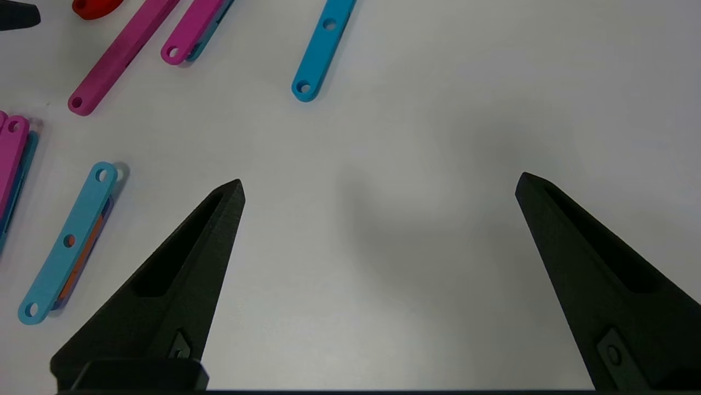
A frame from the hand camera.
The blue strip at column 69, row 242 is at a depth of 249 millimetres.
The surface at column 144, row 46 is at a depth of 280 millimetres.
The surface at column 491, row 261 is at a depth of 212 millimetres.
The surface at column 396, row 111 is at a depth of 240 millimetres.
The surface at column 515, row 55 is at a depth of 235 millimetres.
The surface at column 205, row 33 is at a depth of 265 millimetres.
